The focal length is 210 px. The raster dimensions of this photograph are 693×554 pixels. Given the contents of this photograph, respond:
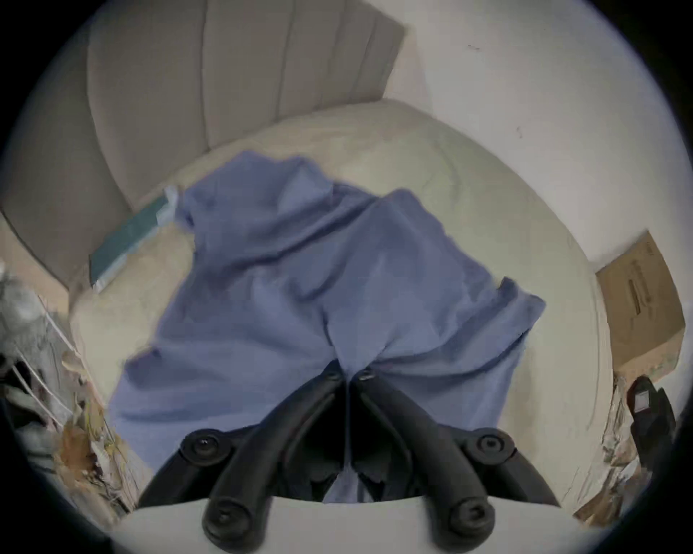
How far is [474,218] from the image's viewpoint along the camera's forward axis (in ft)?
1.093

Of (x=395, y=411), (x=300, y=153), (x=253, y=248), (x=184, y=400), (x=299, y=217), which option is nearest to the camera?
(x=395, y=411)

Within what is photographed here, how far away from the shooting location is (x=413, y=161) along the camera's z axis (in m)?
0.374

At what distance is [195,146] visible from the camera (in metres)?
0.235

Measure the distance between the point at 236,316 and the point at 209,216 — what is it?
118 millimetres

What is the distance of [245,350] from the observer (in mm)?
143

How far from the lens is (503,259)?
0.999ft

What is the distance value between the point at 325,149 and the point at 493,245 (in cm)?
35.4

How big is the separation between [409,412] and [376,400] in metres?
0.014

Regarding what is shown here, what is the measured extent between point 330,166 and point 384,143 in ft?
0.609

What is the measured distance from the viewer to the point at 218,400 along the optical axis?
0.121m

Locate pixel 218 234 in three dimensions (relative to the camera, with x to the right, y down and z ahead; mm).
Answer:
(-131, -44, 180)

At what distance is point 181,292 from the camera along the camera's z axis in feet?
0.498

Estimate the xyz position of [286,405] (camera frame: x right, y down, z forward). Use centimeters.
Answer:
(-2.3, 4.9, 6.6)

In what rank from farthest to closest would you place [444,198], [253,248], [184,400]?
[444,198]
[253,248]
[184,400]

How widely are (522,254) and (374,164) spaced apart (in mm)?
367

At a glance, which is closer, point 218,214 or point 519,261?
point 218,214

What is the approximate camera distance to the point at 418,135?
48.5 centimetres

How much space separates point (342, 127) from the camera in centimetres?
38.8

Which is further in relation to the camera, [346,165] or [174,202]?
[346,165]

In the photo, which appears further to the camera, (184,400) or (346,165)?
(346,165)

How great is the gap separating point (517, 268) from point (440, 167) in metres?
0.281

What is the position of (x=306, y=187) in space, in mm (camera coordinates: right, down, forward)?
(-47, -105, 219)
